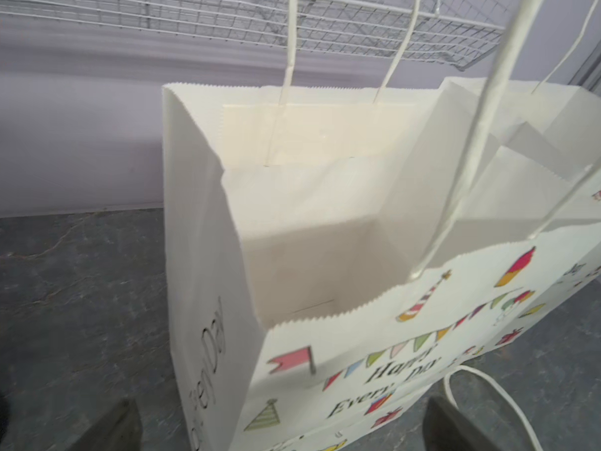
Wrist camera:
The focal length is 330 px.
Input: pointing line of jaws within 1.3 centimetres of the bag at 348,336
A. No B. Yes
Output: A
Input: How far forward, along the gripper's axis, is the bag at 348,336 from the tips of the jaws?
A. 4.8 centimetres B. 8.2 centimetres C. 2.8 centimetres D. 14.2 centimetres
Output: C
